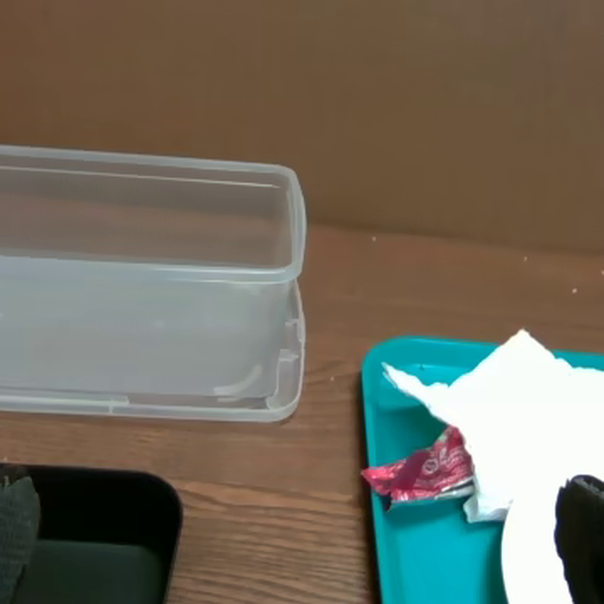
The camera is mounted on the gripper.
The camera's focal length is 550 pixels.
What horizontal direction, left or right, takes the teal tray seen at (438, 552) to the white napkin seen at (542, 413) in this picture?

right

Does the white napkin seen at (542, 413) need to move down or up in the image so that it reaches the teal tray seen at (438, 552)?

down

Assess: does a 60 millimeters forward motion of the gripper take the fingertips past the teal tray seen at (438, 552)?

no

